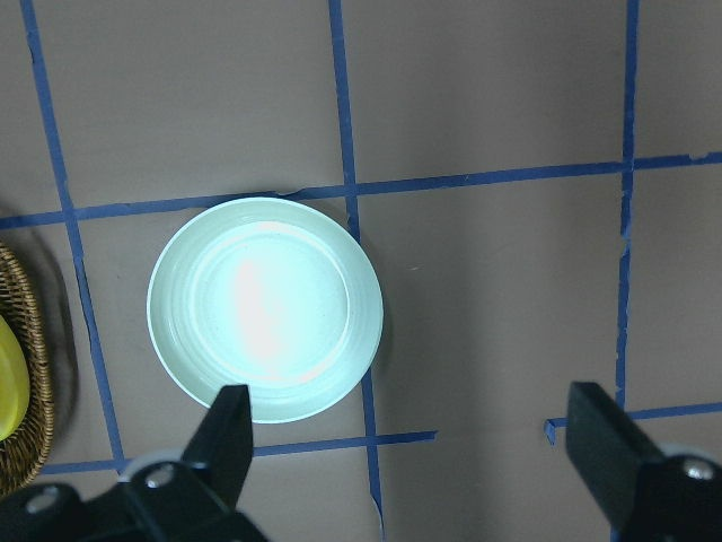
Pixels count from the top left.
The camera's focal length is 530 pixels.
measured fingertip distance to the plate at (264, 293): 32 centimetres
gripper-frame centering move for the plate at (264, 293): left: 11 centimetres, down: 4 centimetres
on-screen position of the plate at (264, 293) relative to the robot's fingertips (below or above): above
